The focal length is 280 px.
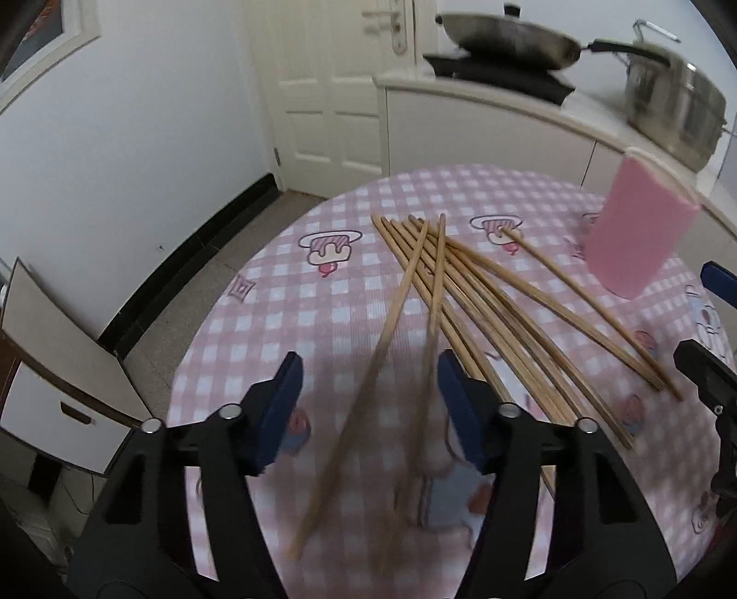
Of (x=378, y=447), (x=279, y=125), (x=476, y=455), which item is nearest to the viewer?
(x=476, y=455)

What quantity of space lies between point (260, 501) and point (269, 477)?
1.6cm

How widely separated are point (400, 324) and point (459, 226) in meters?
0.111

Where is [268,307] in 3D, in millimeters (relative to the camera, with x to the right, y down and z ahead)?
(-75, 17, 198)

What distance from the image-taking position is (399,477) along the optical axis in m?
0.122

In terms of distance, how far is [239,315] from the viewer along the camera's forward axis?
195 millimetres

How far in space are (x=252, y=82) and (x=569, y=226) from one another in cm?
151.3

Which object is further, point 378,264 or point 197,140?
point 197,140

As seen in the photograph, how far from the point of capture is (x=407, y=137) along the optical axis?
491mm

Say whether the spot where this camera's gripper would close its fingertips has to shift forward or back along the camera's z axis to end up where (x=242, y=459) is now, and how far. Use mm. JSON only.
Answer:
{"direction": "back", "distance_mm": 72}

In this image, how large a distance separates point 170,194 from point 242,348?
1309 mm

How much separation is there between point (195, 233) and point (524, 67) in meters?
1.501

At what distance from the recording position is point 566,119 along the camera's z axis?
12.00 inches

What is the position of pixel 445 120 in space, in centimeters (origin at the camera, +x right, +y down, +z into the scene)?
(13.0, -28.5, 42.5)

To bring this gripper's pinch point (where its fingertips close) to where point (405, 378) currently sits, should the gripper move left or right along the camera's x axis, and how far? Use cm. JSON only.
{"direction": "right", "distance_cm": 2.1}

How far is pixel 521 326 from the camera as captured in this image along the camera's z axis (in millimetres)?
172

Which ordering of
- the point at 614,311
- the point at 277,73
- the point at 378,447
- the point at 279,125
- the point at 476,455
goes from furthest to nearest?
the point at 279,125, the point at 277,73, the point at 614,311, the point at 378,447, the point at 476,455

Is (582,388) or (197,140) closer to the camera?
(582,388)

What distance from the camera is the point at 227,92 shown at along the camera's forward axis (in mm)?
1037

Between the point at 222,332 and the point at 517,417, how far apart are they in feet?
0.627

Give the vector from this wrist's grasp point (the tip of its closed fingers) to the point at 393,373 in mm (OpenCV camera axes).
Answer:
(14, 18, 31)

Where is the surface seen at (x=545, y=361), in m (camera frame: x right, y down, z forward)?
(0.112, 0.049, 0.153)

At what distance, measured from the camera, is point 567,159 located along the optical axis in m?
0.350

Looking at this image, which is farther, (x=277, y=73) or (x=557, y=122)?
(x=277, y=73)

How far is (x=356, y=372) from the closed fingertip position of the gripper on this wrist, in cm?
3.9

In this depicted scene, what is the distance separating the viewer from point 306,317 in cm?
19.0

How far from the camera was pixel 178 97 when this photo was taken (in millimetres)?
840
